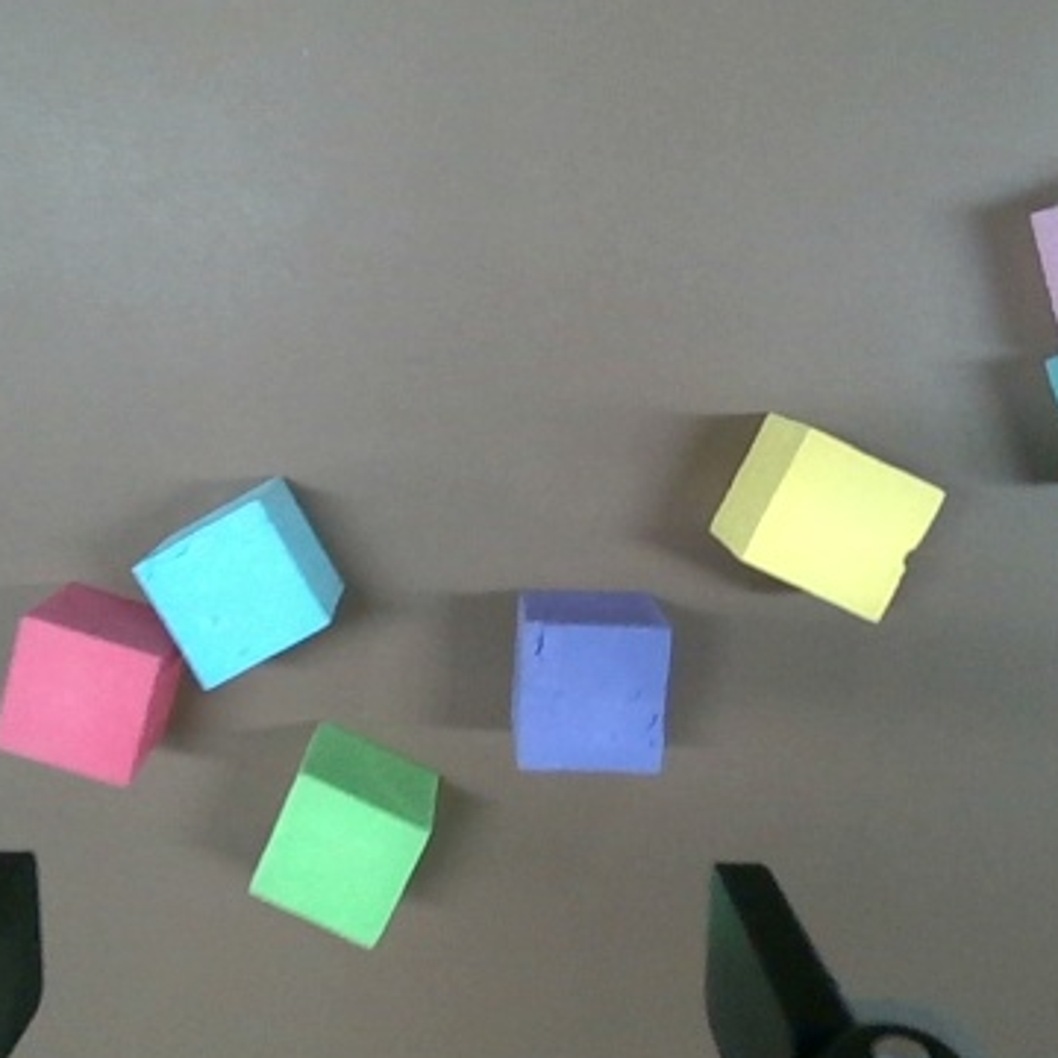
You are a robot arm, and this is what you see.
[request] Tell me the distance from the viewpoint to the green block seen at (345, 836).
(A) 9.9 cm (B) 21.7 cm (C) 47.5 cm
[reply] (C)
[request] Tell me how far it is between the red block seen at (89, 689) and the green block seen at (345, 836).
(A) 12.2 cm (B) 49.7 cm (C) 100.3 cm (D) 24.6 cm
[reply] (A)
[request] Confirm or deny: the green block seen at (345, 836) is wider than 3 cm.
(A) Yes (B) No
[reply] (A)
